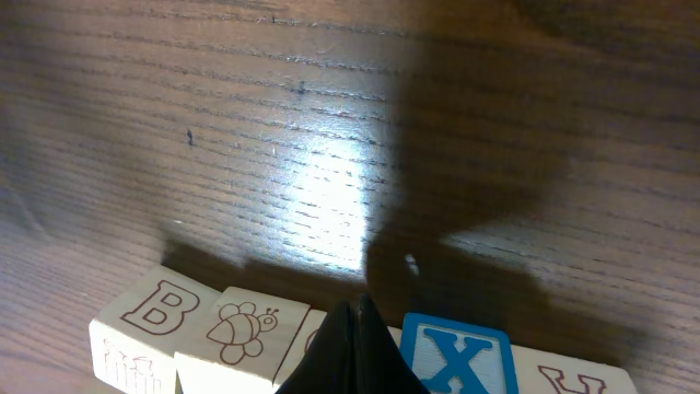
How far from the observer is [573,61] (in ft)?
0.228

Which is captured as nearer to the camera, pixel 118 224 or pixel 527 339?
pixel 527 339

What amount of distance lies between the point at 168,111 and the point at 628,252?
4.83 inches

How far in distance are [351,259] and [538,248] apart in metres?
0.049

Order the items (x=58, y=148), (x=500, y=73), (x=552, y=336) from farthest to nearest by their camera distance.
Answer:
(x=58, y=148) > (x=552, y=336) > (x=500, y=73)

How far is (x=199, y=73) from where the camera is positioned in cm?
9.2

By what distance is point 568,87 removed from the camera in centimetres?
7.1

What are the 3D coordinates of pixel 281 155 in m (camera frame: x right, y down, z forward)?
(-0.018, -0.011, 0.096)

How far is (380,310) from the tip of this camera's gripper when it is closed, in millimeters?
17

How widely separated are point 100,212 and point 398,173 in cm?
10.8

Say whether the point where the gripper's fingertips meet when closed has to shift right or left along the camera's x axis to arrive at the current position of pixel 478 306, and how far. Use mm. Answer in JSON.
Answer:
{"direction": "right", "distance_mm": 37}

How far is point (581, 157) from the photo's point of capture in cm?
7.6

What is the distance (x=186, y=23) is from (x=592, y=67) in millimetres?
92

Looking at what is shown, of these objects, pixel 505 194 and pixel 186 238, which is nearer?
pixel 505 194

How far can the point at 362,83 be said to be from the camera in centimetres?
8.2

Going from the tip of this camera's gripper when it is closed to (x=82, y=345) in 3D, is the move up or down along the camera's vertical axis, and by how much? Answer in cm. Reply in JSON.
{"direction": "down", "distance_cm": 3.7}

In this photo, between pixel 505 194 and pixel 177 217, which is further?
pixel 177 217

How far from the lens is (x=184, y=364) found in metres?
0.100

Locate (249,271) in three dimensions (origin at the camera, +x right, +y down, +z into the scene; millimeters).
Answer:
(-32, 25, 117)

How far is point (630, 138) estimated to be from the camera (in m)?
0.072

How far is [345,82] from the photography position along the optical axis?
0.273ft

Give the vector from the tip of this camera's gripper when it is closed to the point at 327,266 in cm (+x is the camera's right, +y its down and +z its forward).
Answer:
(-0.6, -1.3, 1.2)

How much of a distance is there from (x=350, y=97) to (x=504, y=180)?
4.1 centimetres

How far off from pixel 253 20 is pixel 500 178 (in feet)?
0.226

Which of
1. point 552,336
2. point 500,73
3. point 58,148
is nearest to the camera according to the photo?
point 500,73

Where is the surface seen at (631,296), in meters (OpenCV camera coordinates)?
(0.070, 0.025, 0.086)

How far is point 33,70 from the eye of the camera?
0.350 ft
